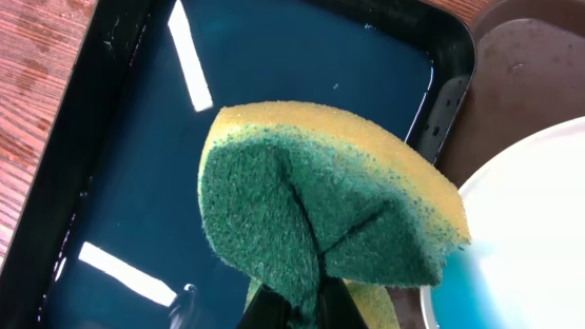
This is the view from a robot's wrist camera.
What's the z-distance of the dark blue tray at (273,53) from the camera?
~206mm
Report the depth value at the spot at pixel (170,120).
~212mm
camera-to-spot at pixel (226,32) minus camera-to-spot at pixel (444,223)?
~135mm
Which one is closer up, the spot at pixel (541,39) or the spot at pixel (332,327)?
the spot at pixel (332,327)
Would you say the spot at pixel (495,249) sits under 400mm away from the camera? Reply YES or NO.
YES
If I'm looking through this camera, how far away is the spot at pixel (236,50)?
~207mm
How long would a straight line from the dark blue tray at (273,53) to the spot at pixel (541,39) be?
~163mm
